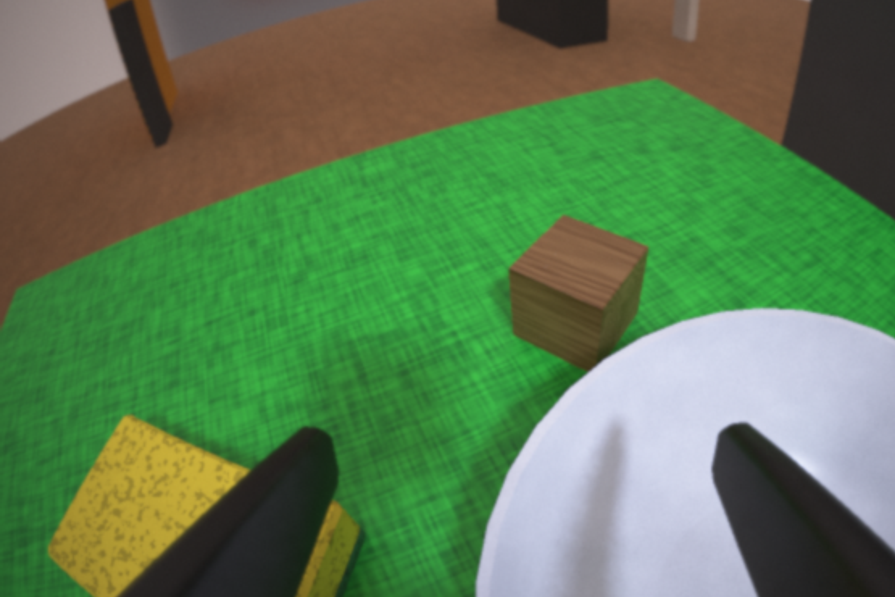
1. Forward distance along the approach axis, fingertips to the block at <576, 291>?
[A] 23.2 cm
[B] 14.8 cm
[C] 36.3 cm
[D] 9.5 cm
D
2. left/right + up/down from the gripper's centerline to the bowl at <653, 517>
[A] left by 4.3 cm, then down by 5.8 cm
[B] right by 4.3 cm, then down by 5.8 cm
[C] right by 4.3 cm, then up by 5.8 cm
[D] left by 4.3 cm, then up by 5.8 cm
B
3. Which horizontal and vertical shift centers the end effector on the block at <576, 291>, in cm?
Right by 1.9 cm, then up by 0.6 cm
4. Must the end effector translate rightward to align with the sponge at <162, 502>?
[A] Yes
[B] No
B
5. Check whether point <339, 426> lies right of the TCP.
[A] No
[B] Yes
A
